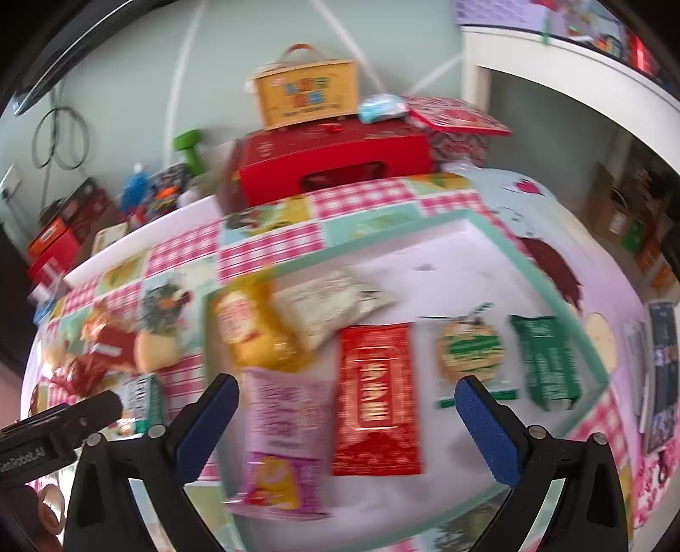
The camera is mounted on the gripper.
Which is closer: the point at (222, 139), the teal-rimmed tray at (502, 237)?
1) the teal-rimmed tray at (502, 237)
2) the point at (222, 139)
1
Which is closer: the point at (256, 405), the point at (278, 359)?
1) the point at (278, 359)
2) the point at (256, 405)
2
Which is closer: the point at (231, 310), the point at (137, 272)?
1) the point at (137, 272)
2) the point at (231, 310)
2
Which is closer: the point at (214, 404), the point at (227, 109)?
1) the point at (227, 109)
2) the point at (214, 404)
2
How long would a straight line from the teal-rimmed tray at (502, 237) to the point at (214, 404) be?
1) 12.8 cm
2) 57.8 cm
3) 122.7 cm
4) 27.3 cm
4
What is the direct line distance between the point at (137, 272) and the point at (231, 310)?
1) 37.8 cm
2) 24.0 cm
2
How far is the point at (256, 405) from the point at (222, 139)?
1) 13.9 cm
2) 6.5 cm
3) 63.4 cm
4) 29.6 cm
3
